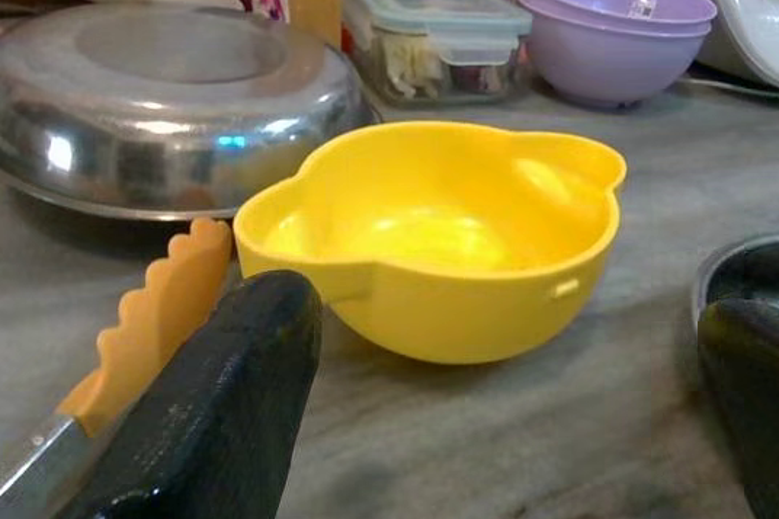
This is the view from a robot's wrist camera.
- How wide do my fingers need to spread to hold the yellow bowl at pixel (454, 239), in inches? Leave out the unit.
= 4.2
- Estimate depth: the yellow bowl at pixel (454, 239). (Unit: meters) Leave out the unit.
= 0.246
